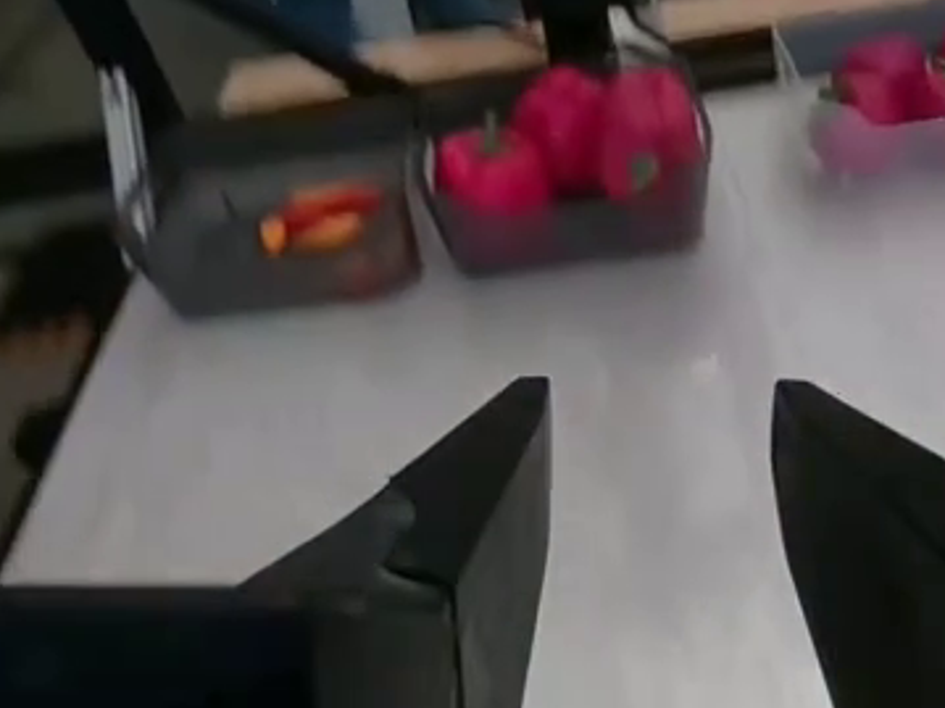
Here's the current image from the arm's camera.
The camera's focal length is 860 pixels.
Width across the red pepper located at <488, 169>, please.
~6.3 cm.
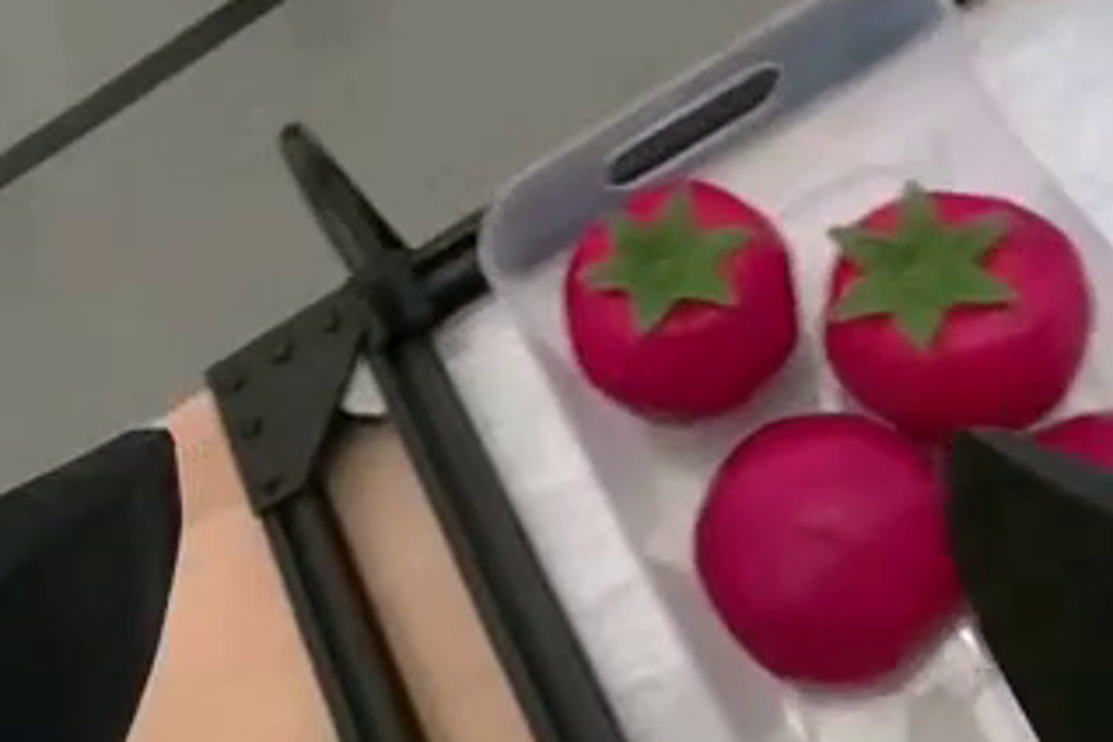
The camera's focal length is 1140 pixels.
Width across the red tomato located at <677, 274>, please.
~6.0 cm.
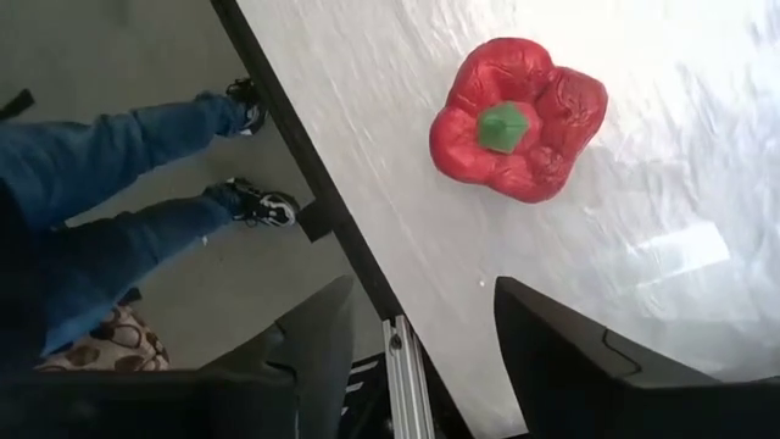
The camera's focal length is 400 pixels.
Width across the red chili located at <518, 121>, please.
~6.0 cm.
